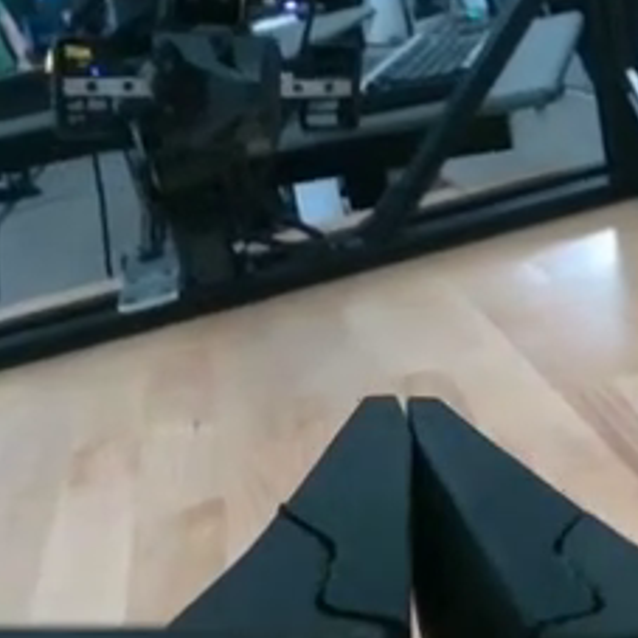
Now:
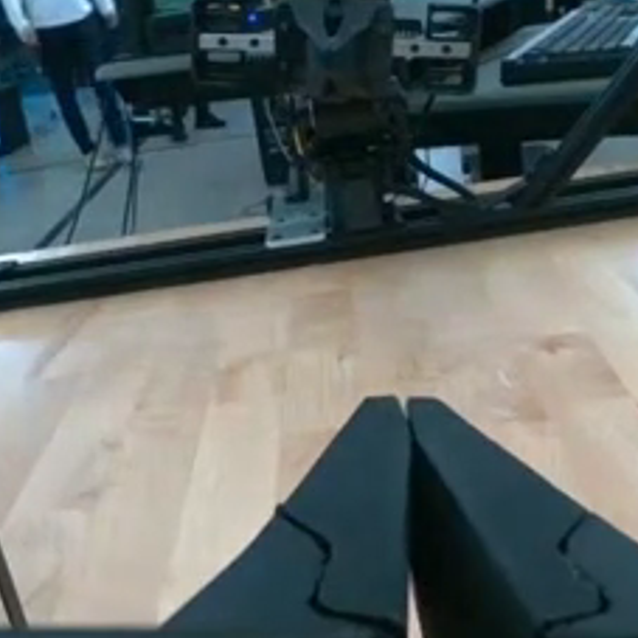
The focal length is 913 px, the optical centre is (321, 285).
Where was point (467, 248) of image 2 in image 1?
[322, 290]
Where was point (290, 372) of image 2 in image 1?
[145, 447]
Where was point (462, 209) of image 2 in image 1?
[313, 250]
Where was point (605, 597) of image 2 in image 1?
on the gripper
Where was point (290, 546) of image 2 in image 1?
on the gripper
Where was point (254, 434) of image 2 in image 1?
[105, 522]
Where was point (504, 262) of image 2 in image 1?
[360, 301]
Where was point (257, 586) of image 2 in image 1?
on the gripper
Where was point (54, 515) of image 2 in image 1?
out of view
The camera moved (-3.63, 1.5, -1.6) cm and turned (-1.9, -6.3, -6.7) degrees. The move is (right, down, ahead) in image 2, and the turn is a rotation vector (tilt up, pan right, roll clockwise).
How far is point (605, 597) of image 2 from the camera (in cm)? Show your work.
In image 1: it moves with the camera, so can't triangulate
Estimated depth ~ 6.1 cm
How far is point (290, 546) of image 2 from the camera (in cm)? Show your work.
In image 1: it moves with the camera, so can't triangulate
Estimated depth ~ 6.9 cm
